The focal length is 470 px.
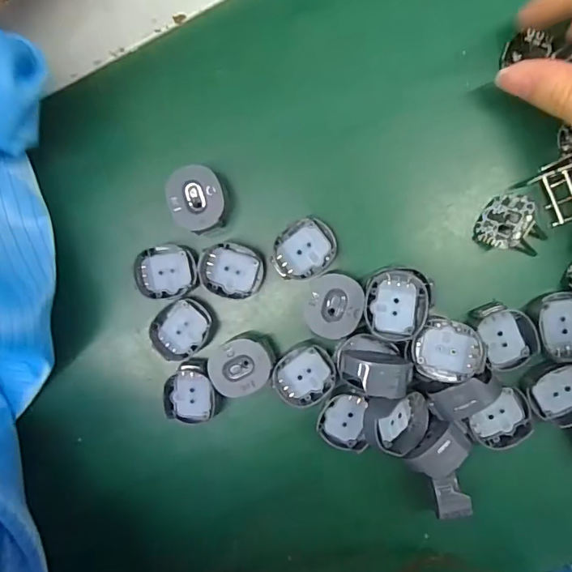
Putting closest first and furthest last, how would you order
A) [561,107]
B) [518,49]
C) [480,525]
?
[561,107] < [518,49] < [480,525]

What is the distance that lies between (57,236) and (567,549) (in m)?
0.274

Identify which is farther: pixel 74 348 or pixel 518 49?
pixel 74 348

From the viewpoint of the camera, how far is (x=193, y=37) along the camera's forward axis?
21.5cm

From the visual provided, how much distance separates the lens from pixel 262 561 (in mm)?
215

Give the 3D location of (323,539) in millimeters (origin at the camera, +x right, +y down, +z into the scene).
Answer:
(17, 114, 213)

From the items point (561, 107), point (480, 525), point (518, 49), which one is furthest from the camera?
point (480, 525)

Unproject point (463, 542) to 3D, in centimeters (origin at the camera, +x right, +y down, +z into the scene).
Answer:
(8.3, 11.9, 21.9)

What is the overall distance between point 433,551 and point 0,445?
0.202m

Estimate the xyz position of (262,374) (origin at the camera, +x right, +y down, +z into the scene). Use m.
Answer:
(-0.010, 0.039, 0.208)

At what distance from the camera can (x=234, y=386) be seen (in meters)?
0.211

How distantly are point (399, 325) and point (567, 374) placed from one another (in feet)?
0.255

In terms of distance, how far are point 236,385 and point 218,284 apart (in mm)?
46

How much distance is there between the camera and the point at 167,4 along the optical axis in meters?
0.214

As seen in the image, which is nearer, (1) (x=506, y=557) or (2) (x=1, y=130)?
(2) (x=1, y=130)

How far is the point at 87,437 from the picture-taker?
0.234 meters

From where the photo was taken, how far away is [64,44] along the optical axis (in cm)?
21.7

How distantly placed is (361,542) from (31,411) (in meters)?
0.169

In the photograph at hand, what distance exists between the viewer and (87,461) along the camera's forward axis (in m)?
0.232

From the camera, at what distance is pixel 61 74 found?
0.711 feet

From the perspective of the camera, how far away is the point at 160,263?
21.7cm

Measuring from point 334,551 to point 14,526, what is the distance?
13.7cm
